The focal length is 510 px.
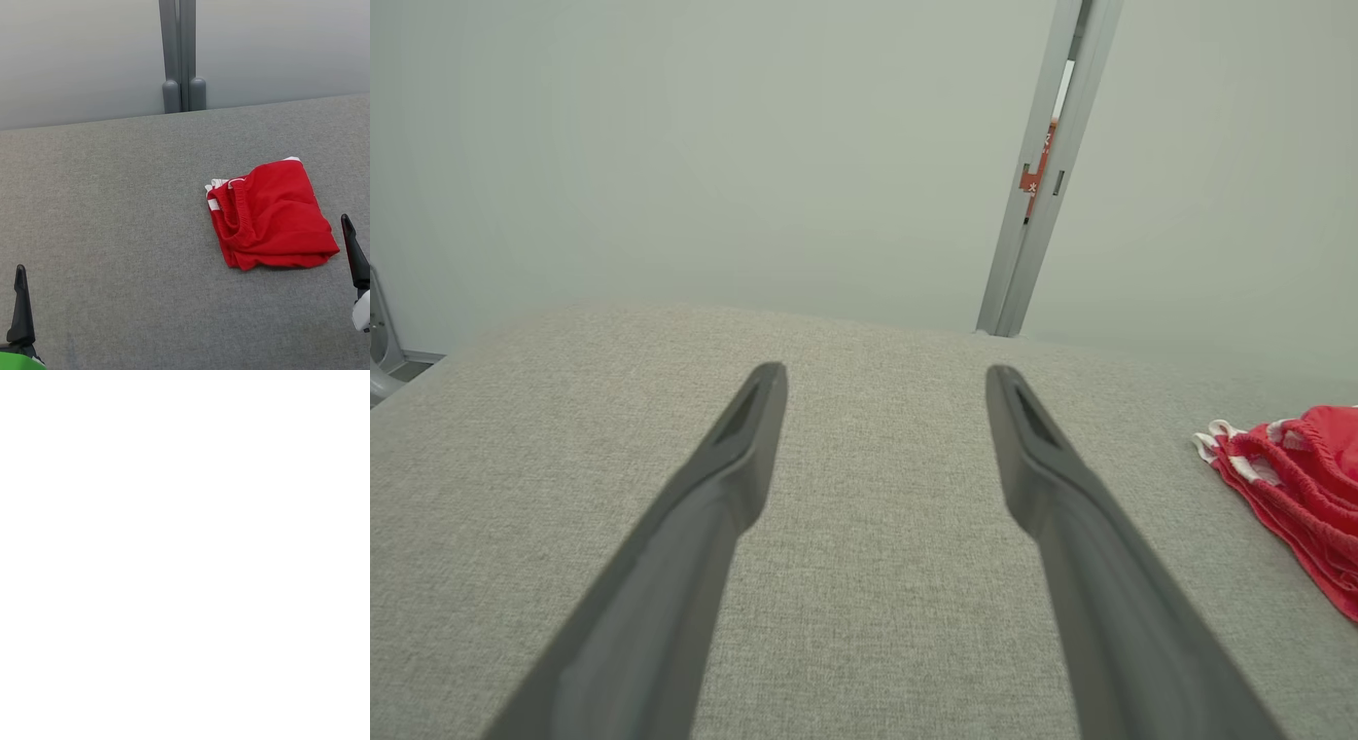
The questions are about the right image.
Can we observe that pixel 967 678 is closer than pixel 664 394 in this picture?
Yes

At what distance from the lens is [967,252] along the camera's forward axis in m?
0.755

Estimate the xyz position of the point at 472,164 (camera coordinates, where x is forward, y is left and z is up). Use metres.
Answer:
(0.693, 0.556, 0.293)

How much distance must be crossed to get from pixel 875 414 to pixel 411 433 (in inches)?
11.00

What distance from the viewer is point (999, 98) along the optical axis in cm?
64.9

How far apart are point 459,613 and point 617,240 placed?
653 mm

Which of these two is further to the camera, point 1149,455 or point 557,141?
point 557,141

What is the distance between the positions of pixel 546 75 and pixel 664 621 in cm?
81.3

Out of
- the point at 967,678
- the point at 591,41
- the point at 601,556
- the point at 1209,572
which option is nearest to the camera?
the point at 967,678

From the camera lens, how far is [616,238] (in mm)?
747

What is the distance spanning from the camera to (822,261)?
764 mm

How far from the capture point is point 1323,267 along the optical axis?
2.470 feet

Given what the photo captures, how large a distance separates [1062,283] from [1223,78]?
1.092ft

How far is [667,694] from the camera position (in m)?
0.060

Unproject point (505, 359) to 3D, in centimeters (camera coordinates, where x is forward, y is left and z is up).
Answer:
(36.5, 26.1, 0.7)

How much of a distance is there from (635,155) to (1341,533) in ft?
2.658

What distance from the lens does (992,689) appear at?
0.202m

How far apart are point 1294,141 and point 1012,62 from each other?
41.7cm

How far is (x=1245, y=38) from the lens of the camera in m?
0.605

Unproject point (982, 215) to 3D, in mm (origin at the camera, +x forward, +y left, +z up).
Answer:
(726, -174, 225)

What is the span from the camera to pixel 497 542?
23.1 centimetres

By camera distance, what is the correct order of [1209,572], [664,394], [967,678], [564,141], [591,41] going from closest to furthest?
[967,678]
[1209,572]
[664,394]
[591,41]
[564,141]

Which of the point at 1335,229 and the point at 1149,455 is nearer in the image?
the point at 1149,455
